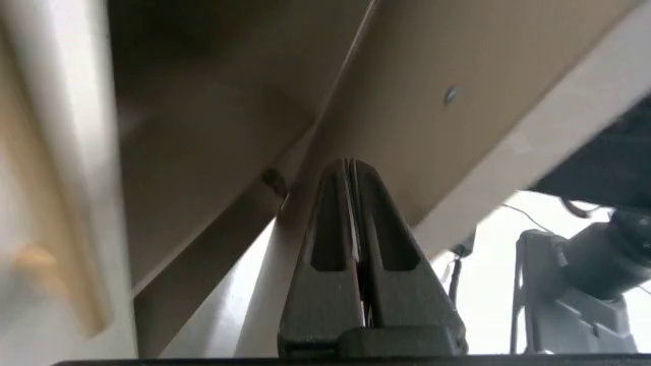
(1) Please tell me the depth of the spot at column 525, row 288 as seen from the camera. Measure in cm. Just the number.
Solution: 40.1
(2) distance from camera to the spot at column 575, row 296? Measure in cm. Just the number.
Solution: 38.4
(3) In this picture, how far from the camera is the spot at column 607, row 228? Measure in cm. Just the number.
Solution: 37.4
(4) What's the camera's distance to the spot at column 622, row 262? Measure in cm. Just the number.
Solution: 35.1
